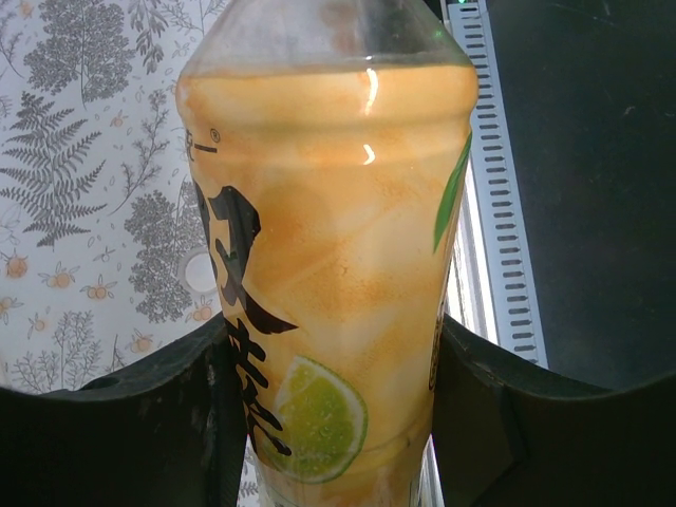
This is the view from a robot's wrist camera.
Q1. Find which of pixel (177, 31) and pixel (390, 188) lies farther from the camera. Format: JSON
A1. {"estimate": "pixel (177, 31)"}

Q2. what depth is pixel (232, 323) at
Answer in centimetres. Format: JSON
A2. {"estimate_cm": 9.0}

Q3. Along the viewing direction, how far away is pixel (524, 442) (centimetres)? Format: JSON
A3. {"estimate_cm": 6.6}

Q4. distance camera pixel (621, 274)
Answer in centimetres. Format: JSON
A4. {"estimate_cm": 37.5}

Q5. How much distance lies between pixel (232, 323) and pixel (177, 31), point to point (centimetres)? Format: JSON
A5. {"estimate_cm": 42.4}

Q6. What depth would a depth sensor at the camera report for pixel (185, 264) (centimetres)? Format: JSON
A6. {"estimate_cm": 37.2}

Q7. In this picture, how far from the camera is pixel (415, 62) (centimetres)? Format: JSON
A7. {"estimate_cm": 6.3}

